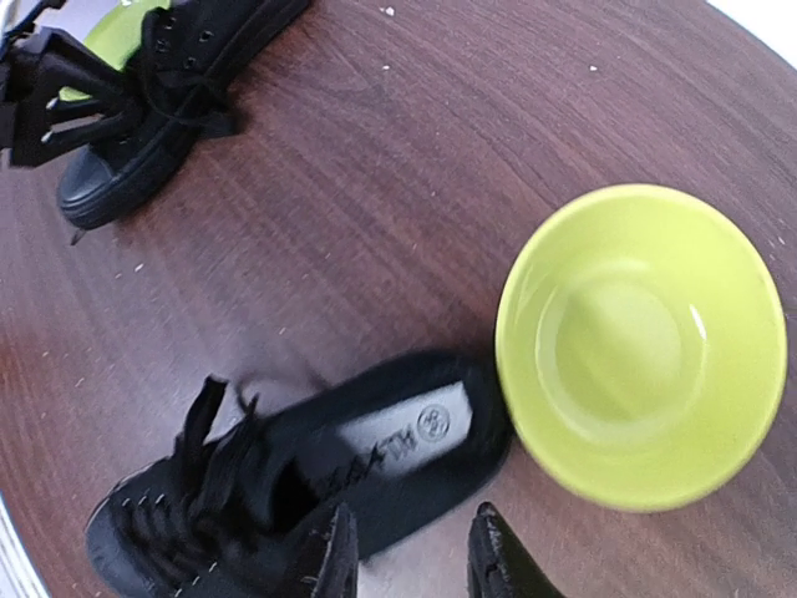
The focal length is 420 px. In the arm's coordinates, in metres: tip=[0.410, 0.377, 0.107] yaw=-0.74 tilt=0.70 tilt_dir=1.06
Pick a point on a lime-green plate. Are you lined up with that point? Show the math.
Lime-green plate: at (640, 335)
Where the gripper would land if lowered vertically: (438, 485)
Error right in the picture ≈ 0.085 m
Error up in the picture ≈ 0.053 m
Picture right, in the arm's axes = (cos(yaw), sin(yaw)) = (cos(-0.74), sin(-0.74)) = (0.738, -0.674)
Picture up, in the arm's axes = (-sin(yaw), cos(yaw)) = (0.674, 0.738)
Move = error right × picture right + error up × picture up = 0.085 × (0.738, -0.674) + 0.053 × (0.674, 0.738) = (0.098, -0.018) m
Goal = tip + move = (0.410, 0.377) + (0.098, -0.018) = (0.508, 0.359) m
Length of the move = √(0.098² + (-0.018)²) = 0.100 m
Lined up (within 0.02 m)? 0.100 ≥ 0.02, so no
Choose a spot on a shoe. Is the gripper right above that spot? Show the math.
Shoe: at (400, 442)
Where the gripper would land if lowered vertically: (438, 485)
Error right in the picture ≈ -0.013 m
Error up in the picture ≈ 0.017 m
Picture right, in the arm's axes = (cos(yaw), sin(yaw)) = (cos(-0.74), sin(-0.74)) = (0.738, -0.674)
Picture up, in the arm's axes = (-sin(yaw), cos(yaw)) = (0.674, 0.738)
Move = error right × picture right + error up × picture up = -0.013 × (0.738, -0.674) + 0.017 × (0.674, 0.738) = (0.002, 0.021) m
Goal = tip + move = (0.410, 0.377) + (0.002, 0.021) = (0.412, 0.398) m
Length of the move = √(0.002² + 0.021²) = 0.021 m
Lined up (within 0.02 m)? 0.021 ≥ 0.02, so no
